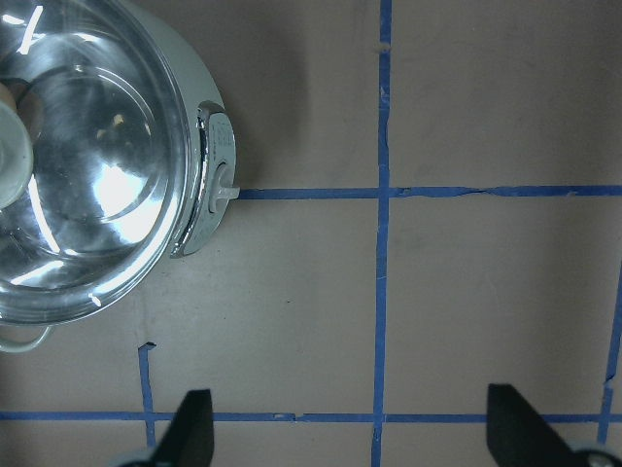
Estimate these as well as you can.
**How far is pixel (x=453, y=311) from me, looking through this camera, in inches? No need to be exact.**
About 18 in.

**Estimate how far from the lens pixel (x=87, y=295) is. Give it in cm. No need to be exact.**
About 32 cm.

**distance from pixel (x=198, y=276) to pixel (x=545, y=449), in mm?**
About 382 mm.

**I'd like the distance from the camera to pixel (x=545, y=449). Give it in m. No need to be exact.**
About 0.11 m.

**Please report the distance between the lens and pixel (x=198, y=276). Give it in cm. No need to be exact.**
About 45 cm.

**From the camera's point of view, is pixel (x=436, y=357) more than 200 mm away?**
Yes.

